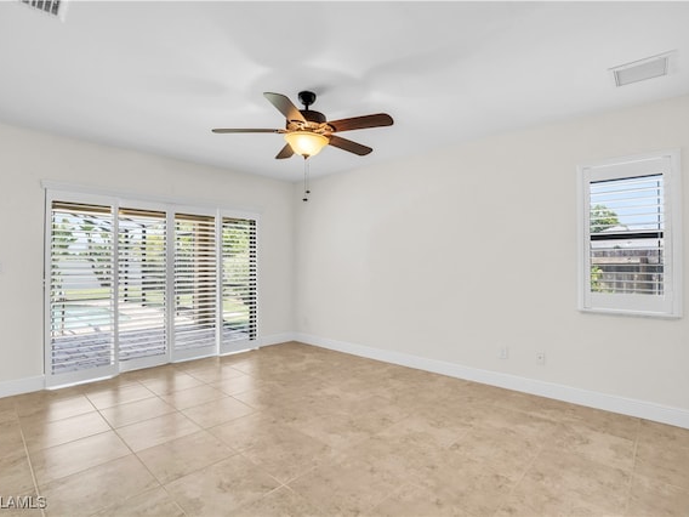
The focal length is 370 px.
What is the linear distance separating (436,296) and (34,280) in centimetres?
433

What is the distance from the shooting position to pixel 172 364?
4.85 metres

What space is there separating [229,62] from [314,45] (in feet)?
2.06

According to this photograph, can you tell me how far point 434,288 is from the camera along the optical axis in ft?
14.8

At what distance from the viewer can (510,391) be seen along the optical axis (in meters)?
3.79

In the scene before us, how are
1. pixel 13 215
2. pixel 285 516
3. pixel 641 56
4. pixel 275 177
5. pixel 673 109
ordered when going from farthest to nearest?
1. pixel 275 177
2. pixel 13 215
3. pixel 673 109
4. pixel 641 56
5. pixel 285 516

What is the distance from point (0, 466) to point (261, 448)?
1623 millimetres

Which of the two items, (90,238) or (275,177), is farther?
(275,177)

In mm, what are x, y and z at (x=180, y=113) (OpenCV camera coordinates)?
(-1489, -1316, 3425)

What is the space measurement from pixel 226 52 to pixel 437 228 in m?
2.94

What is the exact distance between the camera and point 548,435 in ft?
9.27

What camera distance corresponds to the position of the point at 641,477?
7.45 ft

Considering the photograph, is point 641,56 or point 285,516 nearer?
point 285,516

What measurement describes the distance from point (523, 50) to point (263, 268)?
453cm

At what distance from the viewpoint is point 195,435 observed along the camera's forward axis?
2856 millimetres

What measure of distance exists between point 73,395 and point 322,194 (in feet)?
13.0

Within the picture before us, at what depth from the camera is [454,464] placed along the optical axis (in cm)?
243

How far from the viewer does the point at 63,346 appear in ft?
13.2

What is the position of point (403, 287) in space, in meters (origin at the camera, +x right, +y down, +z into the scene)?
(0.77, 0.37, 4.84)

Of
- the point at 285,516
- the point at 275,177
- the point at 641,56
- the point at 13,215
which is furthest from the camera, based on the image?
the point at 275,177

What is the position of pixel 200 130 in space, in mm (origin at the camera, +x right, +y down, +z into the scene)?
(-1465, -1308, 3852)

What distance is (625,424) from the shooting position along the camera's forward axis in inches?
118

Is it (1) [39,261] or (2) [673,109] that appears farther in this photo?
(1) [39,261]
